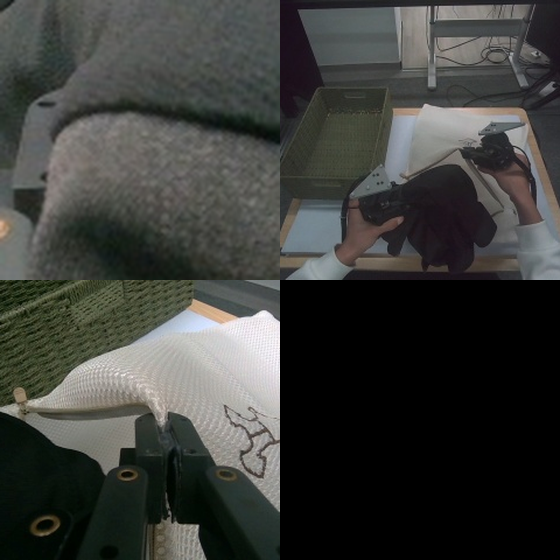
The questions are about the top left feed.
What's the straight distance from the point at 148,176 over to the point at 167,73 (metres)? 0.011
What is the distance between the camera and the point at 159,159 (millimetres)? 63
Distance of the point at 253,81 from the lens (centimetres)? 6.1
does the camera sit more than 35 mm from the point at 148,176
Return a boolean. True
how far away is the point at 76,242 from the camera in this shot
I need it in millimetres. 66
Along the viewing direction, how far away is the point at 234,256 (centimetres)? 5.9
